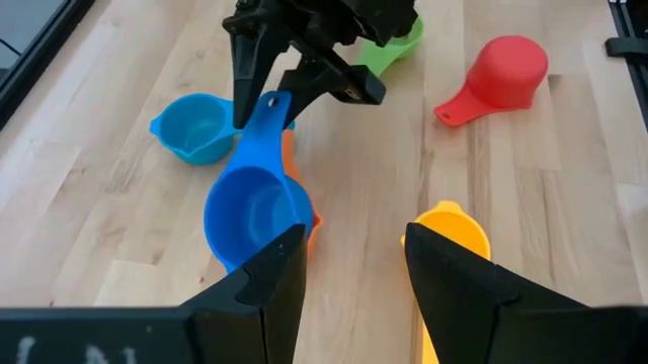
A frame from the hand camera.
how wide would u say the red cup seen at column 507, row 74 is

7.0 centimetres.

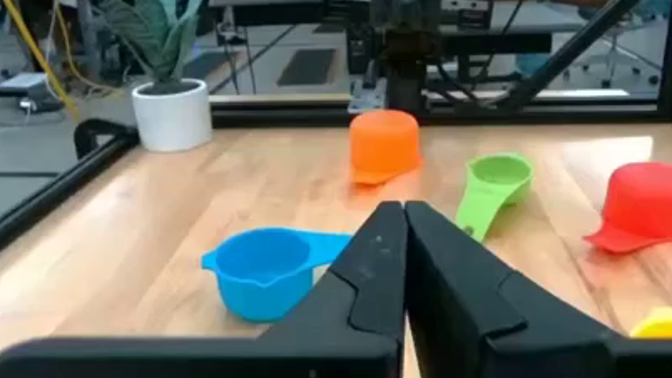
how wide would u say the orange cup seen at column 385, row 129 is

7.7 centimetres.

